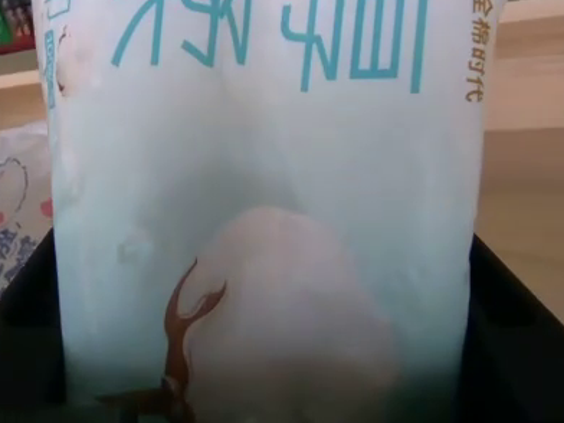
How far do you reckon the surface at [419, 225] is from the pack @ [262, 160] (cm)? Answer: 2.7
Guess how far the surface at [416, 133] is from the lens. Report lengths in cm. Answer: 7.5
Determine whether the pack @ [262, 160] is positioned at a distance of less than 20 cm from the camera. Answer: Yes.
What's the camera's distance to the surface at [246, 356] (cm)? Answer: 7.8
